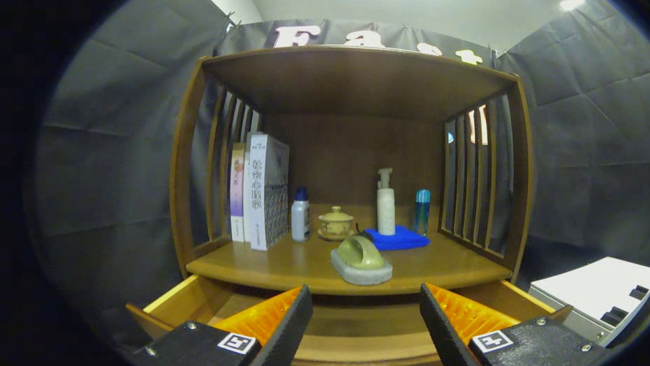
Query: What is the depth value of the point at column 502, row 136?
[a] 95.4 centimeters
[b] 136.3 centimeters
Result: a
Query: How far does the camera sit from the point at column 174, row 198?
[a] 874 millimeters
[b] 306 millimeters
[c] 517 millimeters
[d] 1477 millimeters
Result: b
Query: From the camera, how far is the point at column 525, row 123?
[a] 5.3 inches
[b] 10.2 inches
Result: b
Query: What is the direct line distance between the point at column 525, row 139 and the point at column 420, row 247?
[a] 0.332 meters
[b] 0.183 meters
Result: a
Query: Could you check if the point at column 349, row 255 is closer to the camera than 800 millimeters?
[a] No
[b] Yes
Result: b
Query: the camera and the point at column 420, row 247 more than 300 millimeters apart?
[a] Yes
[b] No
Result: a
